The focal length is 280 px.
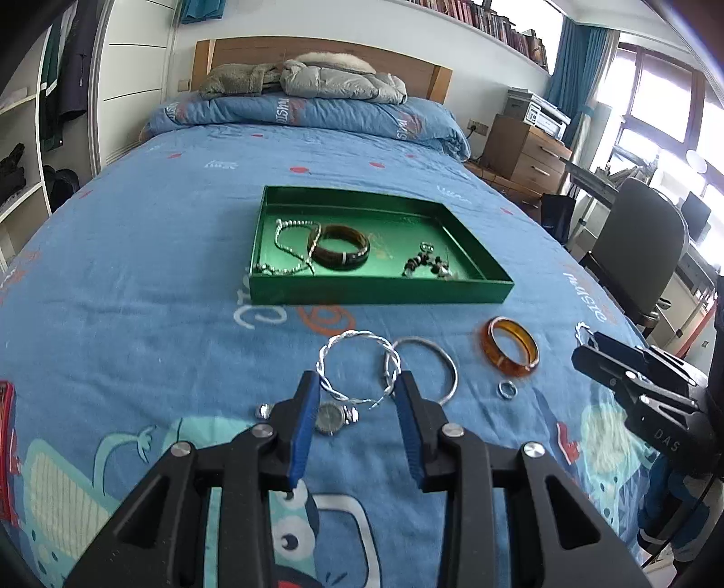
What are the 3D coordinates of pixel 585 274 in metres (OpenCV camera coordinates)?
(0.578, -0.077, 0.529)

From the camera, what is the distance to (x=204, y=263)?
26.7cm

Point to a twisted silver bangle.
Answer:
[360, 373]

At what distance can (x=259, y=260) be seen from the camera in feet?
0.93

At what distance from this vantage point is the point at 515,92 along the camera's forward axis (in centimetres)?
125.8

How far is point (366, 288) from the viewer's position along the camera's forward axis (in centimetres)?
25.7

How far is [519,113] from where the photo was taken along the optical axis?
50.58 inches

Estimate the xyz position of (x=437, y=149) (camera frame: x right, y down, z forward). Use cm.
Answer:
(39.1, -77.3, 118.4)

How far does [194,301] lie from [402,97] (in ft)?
4.40

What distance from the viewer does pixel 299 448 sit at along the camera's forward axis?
0.07 metres

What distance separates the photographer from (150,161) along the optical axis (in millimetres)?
511

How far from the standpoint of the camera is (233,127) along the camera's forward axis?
2.851ft

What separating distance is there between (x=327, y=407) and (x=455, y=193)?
2.166ft

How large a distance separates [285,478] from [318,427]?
0.406 ft

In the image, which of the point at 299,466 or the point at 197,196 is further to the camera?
the point at 197,196

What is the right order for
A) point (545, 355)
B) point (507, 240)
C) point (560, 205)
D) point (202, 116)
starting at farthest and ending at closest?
point (560, 205) > point (202, 116) > point (507, 240) > point (545, 355)

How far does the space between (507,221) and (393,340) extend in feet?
1.82

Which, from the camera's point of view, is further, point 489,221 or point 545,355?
point 489,221
